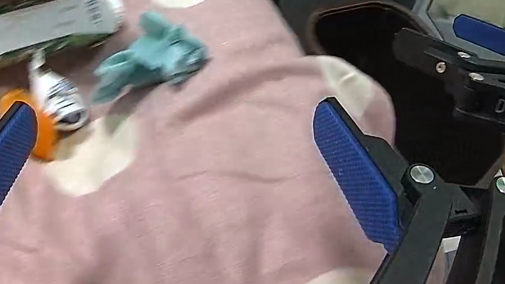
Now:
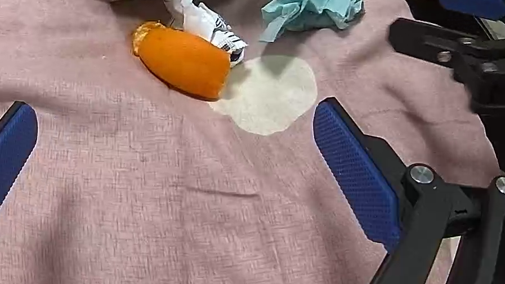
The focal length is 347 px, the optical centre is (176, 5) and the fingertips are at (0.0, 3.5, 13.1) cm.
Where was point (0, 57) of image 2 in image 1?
out of view
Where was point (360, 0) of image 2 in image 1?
[199, 48]
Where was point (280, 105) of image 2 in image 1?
[103, 166]
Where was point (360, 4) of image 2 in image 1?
[198, 53]
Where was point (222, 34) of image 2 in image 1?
[56, 100]
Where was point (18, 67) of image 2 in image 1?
out of view
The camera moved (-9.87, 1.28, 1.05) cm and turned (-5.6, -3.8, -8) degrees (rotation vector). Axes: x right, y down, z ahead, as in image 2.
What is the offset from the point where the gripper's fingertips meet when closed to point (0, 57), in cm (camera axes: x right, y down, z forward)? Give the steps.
Match in image 1: out of view, so can't triangulate
Estimated depth ~ 17.0 cm
Right of the camera ~ -9.6 cm
Down from the camera ~ 2.9 cm
Offset = (right, down, depth) - fingertips = (-9.6, 2.9, 17.0) - (0.0, 3.5, 13.1) = (-9.6, -0.6, 3.9) cm
Would closing now pinch that exact spot? no
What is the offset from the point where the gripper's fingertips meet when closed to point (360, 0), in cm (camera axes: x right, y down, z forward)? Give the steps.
Match in image 1: (199, 48)
Lens distortion: too large to triangulate
Estimated depth ~ 21.5 cm
Right of the camera ~ 12.6 cm
Down from the camera ~ -0.3 cm
Offset = (right, down, depth) - fingertips = (12.6, -0.3, 21.5) - (0.0, 3.5, 13.1) = (12.6, -3.8, 8.4) cm
Would closing now pinch that exact spot? no
